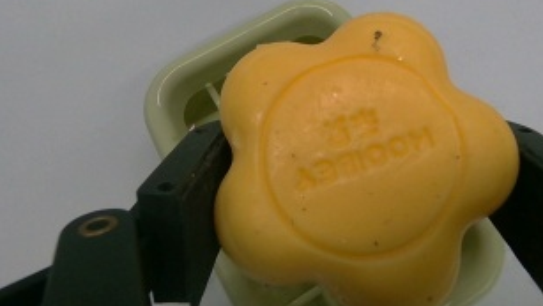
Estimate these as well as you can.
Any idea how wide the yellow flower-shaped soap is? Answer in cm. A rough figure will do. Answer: 6 cm
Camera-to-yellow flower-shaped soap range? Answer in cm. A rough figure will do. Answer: 7 cm
